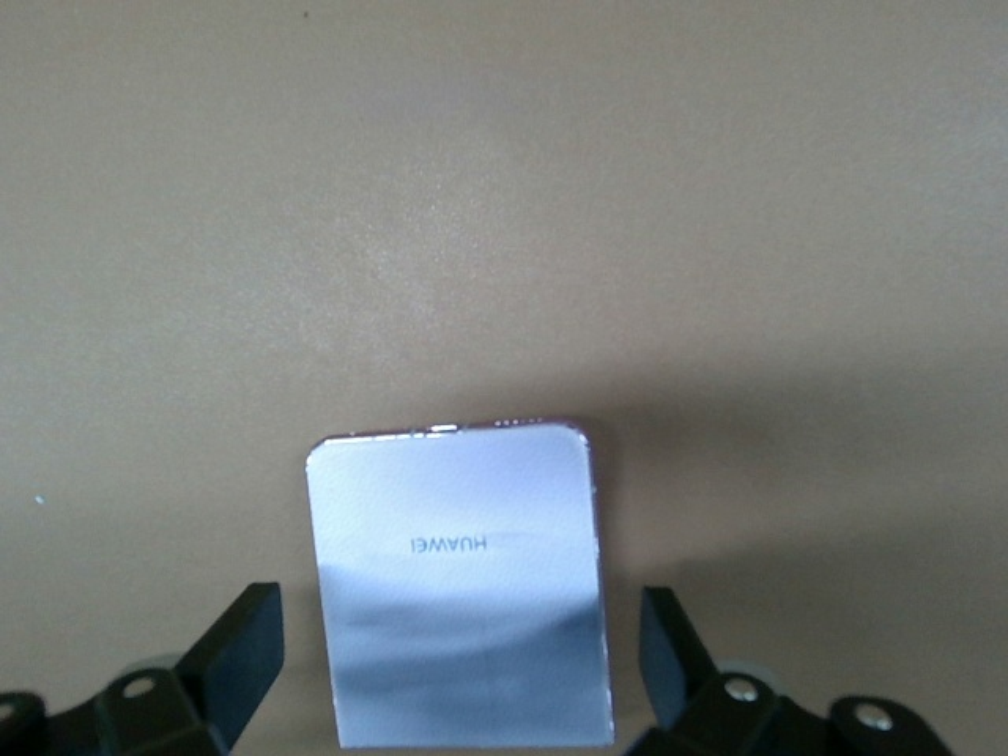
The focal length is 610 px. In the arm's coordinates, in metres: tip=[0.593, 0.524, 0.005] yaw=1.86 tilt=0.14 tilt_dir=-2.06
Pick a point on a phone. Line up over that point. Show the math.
Phone: pixel (459, 581)
Where the gripper would land: (467, 602)
Error right in the image ≈ -0.002 m
Error up in the image ≈ 0.009 m
Image right, in the arm's axes = (cos(yaw), sin(yaw)) = (cos(1.86), sin(1.86)) = (-0.285, 0.958)
Image up, in the arm's axes = (-sin(yaw), cos(yaw)) = (-0.958, -0.285)
Move = error right × image right + error up × image up = -0.002 × (-0.285, 0.958) + 0.009 × (-0.958, -0.285) = (-0.008, -0.004) m
Target = tip + move = (0.593, 0.524) + (-0.008, -0.004) = (0.585, 0.520) m
Distance to move = √((-0.008)² + (-0.004)²) = 0.009 m
Lined up already (within 0.02 m)? 0.009 < 0.02, so yes
